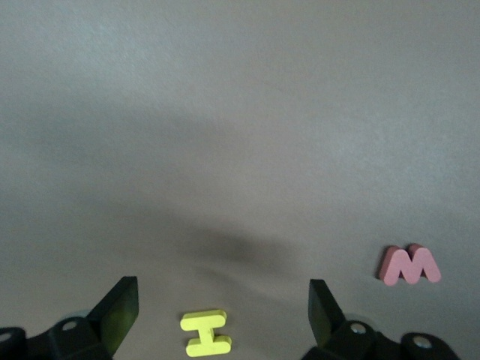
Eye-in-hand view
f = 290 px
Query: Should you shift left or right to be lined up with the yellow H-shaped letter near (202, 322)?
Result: left
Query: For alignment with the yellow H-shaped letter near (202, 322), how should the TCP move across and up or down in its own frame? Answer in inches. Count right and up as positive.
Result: (-0.7, -1.4)
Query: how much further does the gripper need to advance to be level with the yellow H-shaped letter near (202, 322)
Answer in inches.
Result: 1.2
